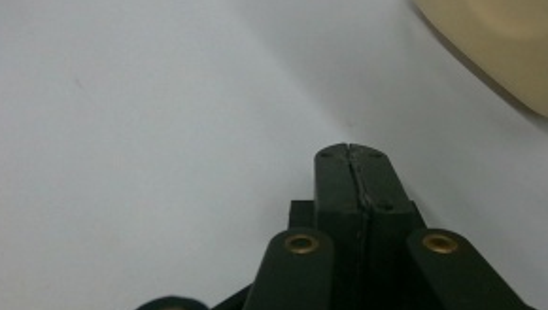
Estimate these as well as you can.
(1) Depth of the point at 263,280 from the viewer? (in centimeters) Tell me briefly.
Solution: Close to 6.3 centimetres.
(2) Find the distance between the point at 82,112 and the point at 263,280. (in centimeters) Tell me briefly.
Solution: About 10.1 centimetres.
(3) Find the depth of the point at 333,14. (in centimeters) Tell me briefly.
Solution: Roughly 14.6 centimetres.
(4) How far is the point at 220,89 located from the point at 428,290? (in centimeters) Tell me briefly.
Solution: Around 9.6 centimetres.
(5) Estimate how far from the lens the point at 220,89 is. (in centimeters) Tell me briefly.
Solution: Depth: 13.6 centimetres.
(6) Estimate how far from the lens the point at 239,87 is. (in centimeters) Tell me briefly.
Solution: That's 13.6 centimetres.
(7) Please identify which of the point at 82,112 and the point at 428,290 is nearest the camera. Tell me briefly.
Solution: The point at 428,290, I think.
